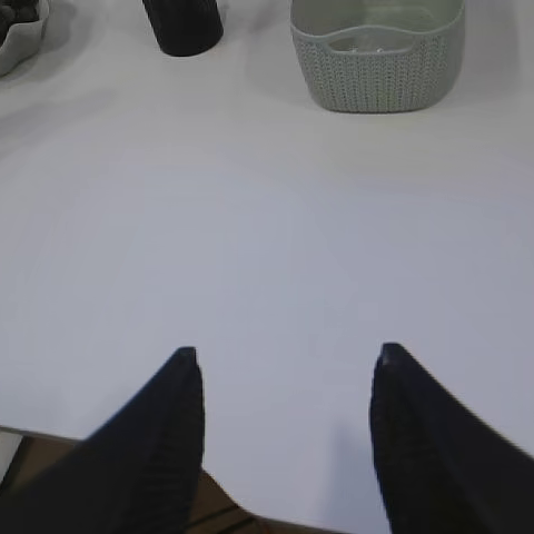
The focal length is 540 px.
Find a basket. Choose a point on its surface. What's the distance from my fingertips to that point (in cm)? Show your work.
Where the fingertips would meet: at (284, 361), depth ≈ 12.1 cm
Basket: at (382, 50), depth ≈ 45.1 cm
Ahead = object depth − fingertip depth = 45.1 − 12.1 = 33.0 cm
Right of the fingertips ≈ 7.7 cm
Down from the fingertips ≈ -18.7 cm
Straight-line distance = √(ahead² + right² + down²) = √(33.0² + 7.7² + (-18.7)²) = 38.7 cm
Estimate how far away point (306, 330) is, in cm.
39.4
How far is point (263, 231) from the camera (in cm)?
45.5
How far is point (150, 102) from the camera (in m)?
0.581
